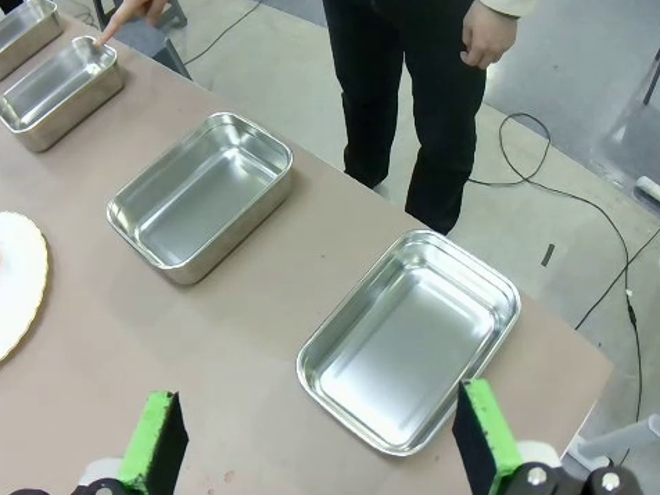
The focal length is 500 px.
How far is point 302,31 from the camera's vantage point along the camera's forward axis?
2123mm

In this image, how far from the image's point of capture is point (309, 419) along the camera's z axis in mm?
428

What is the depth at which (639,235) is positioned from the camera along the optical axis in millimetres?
1497

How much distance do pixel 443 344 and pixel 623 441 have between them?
2.545 feet

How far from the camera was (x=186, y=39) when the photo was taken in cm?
218.4

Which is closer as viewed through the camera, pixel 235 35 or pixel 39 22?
pixel 39 22

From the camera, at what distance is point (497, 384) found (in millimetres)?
433

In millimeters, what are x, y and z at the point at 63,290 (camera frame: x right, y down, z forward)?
(-299, 47, 507)

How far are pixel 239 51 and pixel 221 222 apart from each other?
1.791m

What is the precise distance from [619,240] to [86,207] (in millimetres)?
1575

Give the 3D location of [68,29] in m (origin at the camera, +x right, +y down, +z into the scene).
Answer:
(-0.471, -0.405, 0.772)

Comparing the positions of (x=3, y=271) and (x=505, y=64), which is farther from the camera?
(x=505, y=64)

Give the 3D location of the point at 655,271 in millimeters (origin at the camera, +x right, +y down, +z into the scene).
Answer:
(1086, 70, 1426)

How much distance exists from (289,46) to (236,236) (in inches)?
71.10

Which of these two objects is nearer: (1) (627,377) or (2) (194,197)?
(2) (194,197)

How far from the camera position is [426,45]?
2.796 ft

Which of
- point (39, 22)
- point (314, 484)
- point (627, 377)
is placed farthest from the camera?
point (627, 377)

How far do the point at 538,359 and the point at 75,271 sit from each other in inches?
19.67

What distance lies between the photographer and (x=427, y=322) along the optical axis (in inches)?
18.50

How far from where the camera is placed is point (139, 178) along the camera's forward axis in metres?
0.510

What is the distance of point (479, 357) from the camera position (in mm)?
440

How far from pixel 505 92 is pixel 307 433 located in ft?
5.851

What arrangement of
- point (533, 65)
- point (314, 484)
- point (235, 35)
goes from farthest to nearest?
point (235, 35) > point (533, 65) > point (314, 484)
